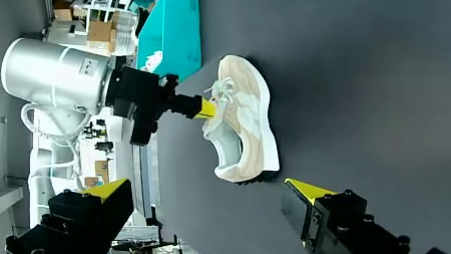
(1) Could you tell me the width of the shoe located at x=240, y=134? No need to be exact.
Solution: approximately 0.12 metres
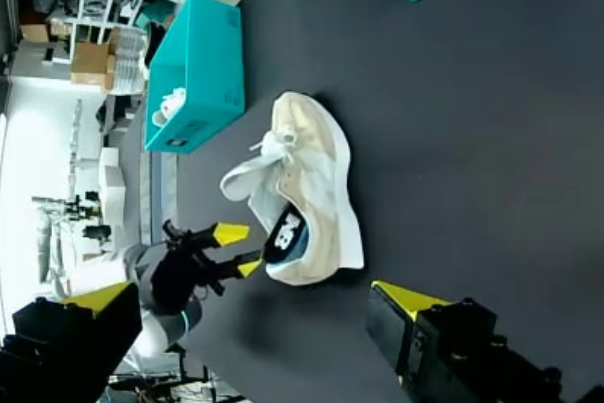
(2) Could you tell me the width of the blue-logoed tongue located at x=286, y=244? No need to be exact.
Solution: approximately 0.05 metres
